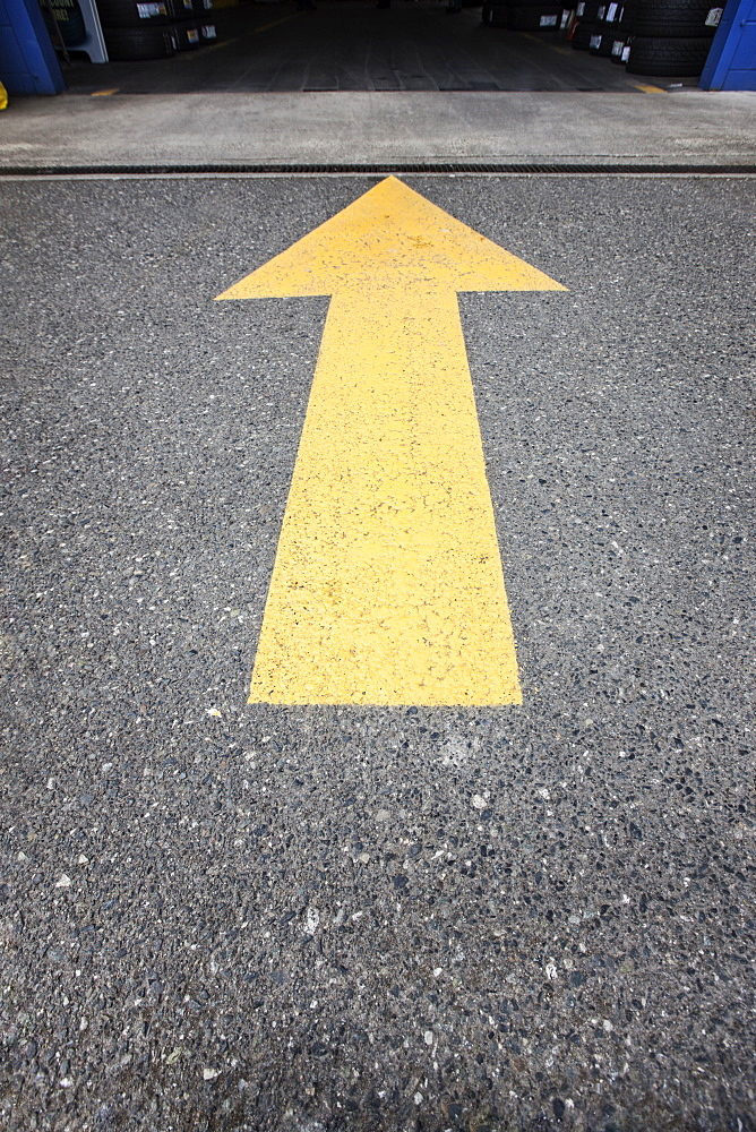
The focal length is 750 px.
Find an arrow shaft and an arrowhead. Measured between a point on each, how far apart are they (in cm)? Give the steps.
Arrow shaft: pixel (389, 524), depth ≈ 181.9 cm
Arrowhead: pixel (391, 255), depth ≈ 295.0 cm
Difference in the image plane ≈ 112.1 cm
Depth difference = 295.0 − 181.9 = 113.1 cm
Total distance = √(difference in the image plane² + depth difference²) = √(112.1² + 113.1²) = 159.2 cm
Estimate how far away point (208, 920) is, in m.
1.301
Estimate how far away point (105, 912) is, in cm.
130.8
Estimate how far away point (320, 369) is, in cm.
230.3
